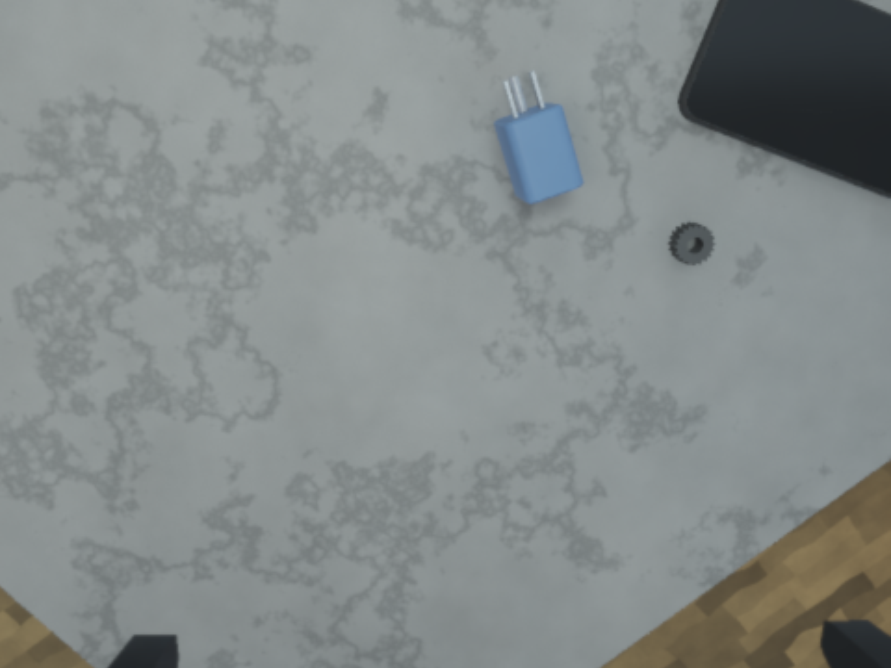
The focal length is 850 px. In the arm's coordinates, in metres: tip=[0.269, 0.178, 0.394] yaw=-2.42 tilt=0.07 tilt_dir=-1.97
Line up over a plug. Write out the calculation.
Plug: pixel (537, 145)
Spot straight below the gripper: (388, 245)
Gap right in the image ≈ 0.066 m
Gap up in the image ≈ 0.050 m
Image right, in the arm's axes = (cos(yaw), sin(yaw)) = (cos(-2.42), sin(-2.42)) = (-0.751, -0.661)
Image up, in the arm's axes = (-sin(yaw), cos(yaw)) = (0.661, -0.751)
Move = gap right × image right + gap up × image up = 0.066 × (-0.751, -0.661) + 0.050 × (0.661, -0.751) = (-0.017, -0.081) m
Goal = tip + move = (0.269, 0.178) + (-0.017, -0.081) = (0.252, 0.097) m
Length of the move = √((-0.017)² + (-0.081)²) = 0.083 m
Lined up before moving (within 0.02 m)? 0.083 ≥ 0.02, so no
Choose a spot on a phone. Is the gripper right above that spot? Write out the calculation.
Phone: pixel (797, 77)
Spot straight below the gripper: (388, 245)
Gap right in the image ≈ 0.198 m
Gap up in the image ≈ 0.079 m
Image right, in the arm's axes = (cos(yaw), sin(yaw)) = (cos(-2.42), sin(-2.42)) = (-0.751, -0.661)
Image up, in the arm's axes = (-sin(yaw), cos(yaw)) = (0.661, -0.751)
Move = gap right × image right + gap up × image up = 0.198 × (-0.751, -0.661) + 0.079 × (0.661, -0.751) = (-0.096, -0.190) m
Goal = tip + move = (0.269, 0.178) + (-0.096, -0.190) = (0.173, -0.012) m
Length of the move = √((-0.096)² + (-0.190)²) = 0.213 m
Lined up (within 0.02 m)? 0.213 ≥ 0.02, so no
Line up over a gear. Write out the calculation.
Gear: pixel (698, 247)
Spot straight below the gripper: (388, 245)
Gap right in the image ≈ 0.157 m
Gap up in the image ≈ -0.003 m
Image right, in the arm's axes = (cos(yaw), sin(yaw)) = (cos(-2.42), sin(-2.42)) = (-0.751, -0.661)
Image up, in the arm's axes = (-sin(yaw), cos(yaw)) = (0.661, -0.751)
Move = gap right × image right + gap up × image up = 0.157 × (-0.751, -0.661) + (-0.003) × (0.661, -0.751) = (-0.120, -0.102) m
Goal = tip + move = (0.269, 0.178) + (-0.120, -0.102) = (0.149, 0.076) m
Length of the move = √((-0.120)² + (-0.102)²) = 0.157 m
Lined up before moving (within 0.02 m)? 0.157 ≥ 0.02, so no
